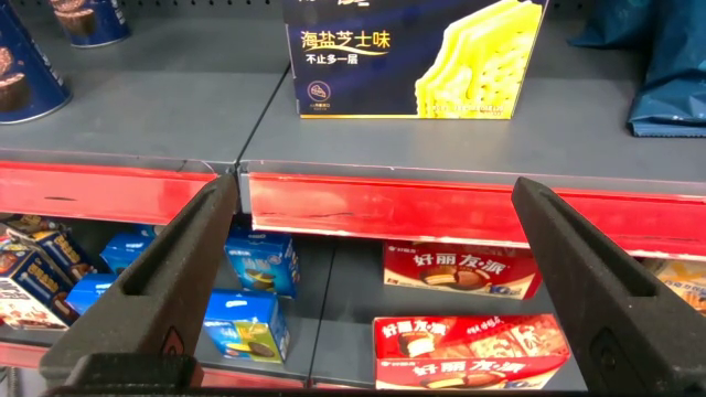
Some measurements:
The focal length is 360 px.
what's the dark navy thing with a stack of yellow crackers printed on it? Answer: a box of crackers
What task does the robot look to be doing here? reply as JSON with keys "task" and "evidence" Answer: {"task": "picking or restocking packaged snacks on a shelf", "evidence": "open, empty gripper facing shelves of snack boxes"}
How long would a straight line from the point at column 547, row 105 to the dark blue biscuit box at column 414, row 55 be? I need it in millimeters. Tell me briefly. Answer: 139 mm or so.
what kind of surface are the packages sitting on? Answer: grey store-style shelves with red front edges
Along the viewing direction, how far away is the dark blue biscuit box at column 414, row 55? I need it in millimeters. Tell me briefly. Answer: Somewhere near 276 mm.
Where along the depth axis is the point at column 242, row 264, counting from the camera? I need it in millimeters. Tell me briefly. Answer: 568 mm or so.
